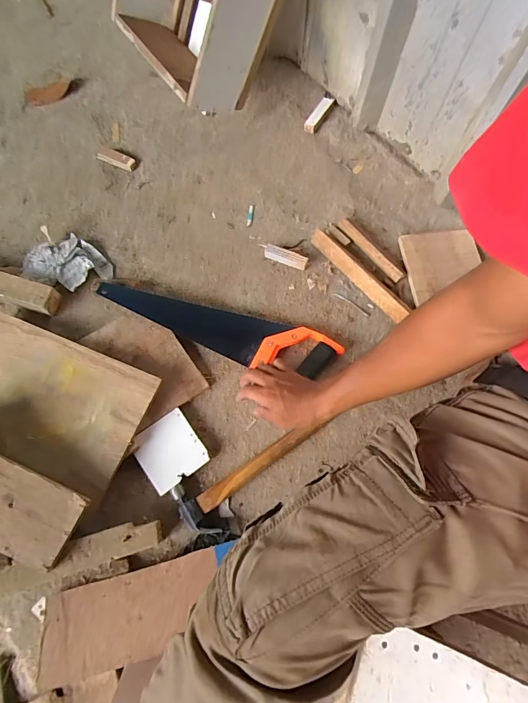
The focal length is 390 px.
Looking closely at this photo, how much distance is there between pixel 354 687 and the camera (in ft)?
1.03

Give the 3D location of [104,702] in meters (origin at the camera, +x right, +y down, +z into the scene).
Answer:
(-0.209, 0.460, 0.507)

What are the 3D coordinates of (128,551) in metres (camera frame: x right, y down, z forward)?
(-0.191, 0.281, 0.543)

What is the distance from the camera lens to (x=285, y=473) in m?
0.62

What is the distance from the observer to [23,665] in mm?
540

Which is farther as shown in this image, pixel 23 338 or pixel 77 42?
pixel 77 42

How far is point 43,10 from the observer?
1022mm

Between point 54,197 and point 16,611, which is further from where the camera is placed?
point 54,197

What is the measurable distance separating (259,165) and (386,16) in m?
0.33

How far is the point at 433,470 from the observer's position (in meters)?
0.32

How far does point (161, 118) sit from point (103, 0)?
0.47m

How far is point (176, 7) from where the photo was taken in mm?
800

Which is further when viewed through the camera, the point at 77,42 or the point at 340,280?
the point at 77,42

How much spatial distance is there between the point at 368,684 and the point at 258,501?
0.32m

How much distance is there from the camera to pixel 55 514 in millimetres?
535

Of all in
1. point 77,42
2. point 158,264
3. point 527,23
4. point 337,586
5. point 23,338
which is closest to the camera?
point 337,586

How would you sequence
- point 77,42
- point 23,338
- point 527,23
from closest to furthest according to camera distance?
point 527,23, point 23,338, point 77,42

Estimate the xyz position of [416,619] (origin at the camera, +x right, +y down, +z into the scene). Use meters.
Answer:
(0.120, 0.211, 0.305)

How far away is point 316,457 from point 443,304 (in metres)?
0.36

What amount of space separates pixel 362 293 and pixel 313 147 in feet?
1.22

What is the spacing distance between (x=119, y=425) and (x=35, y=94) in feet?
2.78

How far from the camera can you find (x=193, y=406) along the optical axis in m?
0.66

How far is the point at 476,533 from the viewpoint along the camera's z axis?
0.964ft
